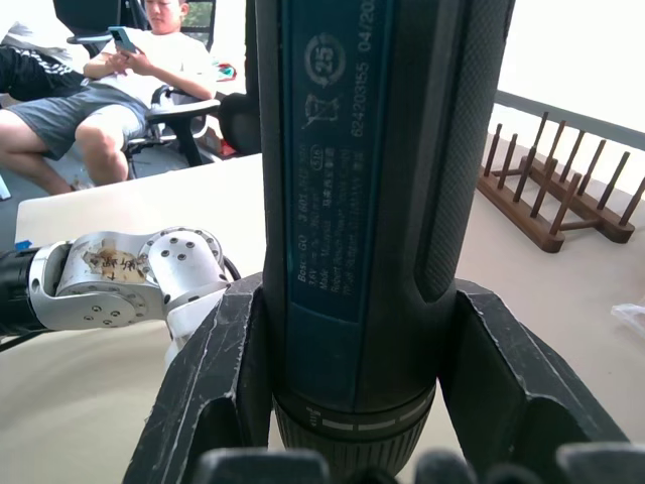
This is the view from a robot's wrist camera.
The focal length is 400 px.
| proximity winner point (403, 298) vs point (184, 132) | point (403, 298) |
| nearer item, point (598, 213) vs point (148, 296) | point (148, 296) |
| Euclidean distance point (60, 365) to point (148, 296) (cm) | 13 |
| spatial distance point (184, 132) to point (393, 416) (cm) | 140 |
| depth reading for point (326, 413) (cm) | 8 |
